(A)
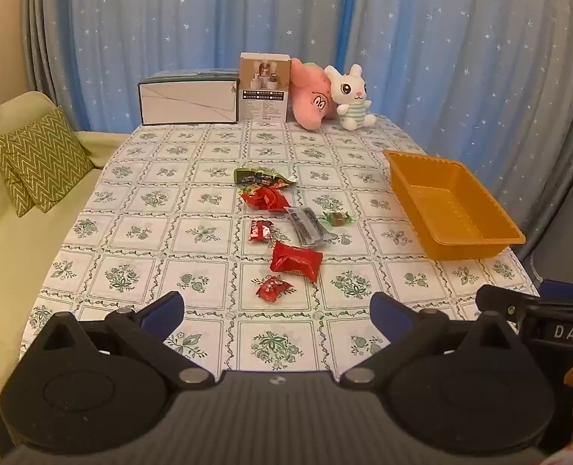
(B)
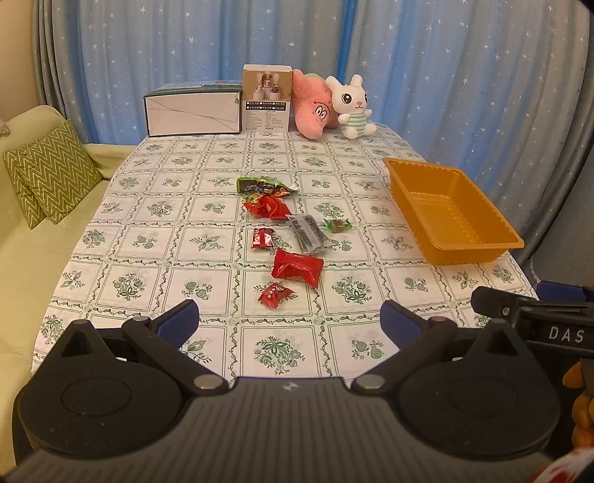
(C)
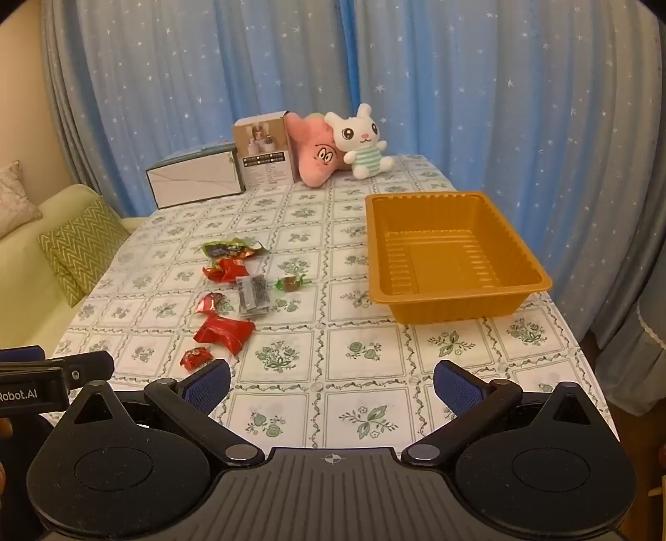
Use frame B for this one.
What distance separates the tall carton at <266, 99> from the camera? By my estimate, the tall carton at <266, 99> is 27 inches from the camera.
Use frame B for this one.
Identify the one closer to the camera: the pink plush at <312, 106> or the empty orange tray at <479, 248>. In the depth comparison of the pink plush at <312, 106> and the empty orange tray at <479, 248>, the closer one is the empty orange tray.
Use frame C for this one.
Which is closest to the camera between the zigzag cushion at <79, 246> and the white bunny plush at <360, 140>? From the camera's viewpoint, the closer of the zigzag cushion at <79, 246> and the white bunny plush at <360, 140> is the white bunny plush.
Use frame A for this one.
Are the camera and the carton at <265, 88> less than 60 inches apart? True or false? true
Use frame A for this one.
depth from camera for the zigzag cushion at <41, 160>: The zigzag cushion at <41, 160> lies at roughly 33 inches from the camera.
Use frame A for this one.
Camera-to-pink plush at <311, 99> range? Seen from the camera, the pink plush at <311, 99> lies at a depth of 28 inches.
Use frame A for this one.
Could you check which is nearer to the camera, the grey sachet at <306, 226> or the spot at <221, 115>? Of the two, the grey sachet at <306, 226> and the spot at <221, 115>, the one nearest the camera is the grey sachet at <306, 226>.
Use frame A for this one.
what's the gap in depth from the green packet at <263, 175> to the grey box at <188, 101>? Relative to the camera, the grey box at <188, 101> is deeper than the green packet at <263, 175> by 7 inches.
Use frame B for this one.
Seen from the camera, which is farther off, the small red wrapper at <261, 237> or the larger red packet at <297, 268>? Seen from the camera, of the small red wrapper at <261, 237> and the larger red packet at <297, 268> the further one is the small red wrapper.
